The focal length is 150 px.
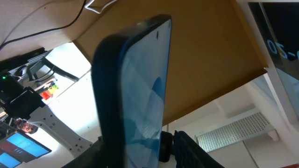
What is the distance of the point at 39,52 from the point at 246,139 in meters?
2.546

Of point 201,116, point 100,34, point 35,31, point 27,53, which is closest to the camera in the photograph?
point 35,31

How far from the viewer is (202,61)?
2.872 ft

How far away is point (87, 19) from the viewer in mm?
675

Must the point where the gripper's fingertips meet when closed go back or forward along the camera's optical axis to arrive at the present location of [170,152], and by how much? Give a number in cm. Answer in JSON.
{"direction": "forward", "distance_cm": 13.5}

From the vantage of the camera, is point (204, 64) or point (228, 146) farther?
point (228, 146)

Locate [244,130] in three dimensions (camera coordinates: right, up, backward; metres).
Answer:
(1.382, -0.678, -2.184)

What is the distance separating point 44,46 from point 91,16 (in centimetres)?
24.1

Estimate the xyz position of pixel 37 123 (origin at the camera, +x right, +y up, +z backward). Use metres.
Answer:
(-0.332, -0.116, -0.446)

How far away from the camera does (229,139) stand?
89.02 inches

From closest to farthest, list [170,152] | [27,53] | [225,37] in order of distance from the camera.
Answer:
[170,152], [27,53], [225,37]

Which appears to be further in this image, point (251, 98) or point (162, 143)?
point (251, 98)

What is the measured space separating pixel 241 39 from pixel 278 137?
1883 mm

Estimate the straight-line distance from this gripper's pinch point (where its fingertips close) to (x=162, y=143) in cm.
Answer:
15.2

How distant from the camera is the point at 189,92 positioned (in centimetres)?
96.6

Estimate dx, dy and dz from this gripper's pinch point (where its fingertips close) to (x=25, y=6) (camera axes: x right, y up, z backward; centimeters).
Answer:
(-24.0, 18.4, -19.6)

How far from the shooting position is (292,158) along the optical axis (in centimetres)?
174.6

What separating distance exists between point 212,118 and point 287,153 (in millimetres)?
998

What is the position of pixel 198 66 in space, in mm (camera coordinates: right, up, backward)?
(286, 107, -888)

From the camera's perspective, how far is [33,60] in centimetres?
54.1

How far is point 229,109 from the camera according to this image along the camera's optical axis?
2429 millimetres

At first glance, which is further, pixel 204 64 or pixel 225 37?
pixel 204 64

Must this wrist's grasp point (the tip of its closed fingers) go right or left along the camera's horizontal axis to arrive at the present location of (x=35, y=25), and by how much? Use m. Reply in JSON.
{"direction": "left", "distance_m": 0.291}

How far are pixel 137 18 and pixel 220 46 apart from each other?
18.91 inches

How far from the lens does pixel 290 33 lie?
526 mm

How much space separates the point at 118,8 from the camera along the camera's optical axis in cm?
80.6

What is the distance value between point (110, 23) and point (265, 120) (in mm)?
2361
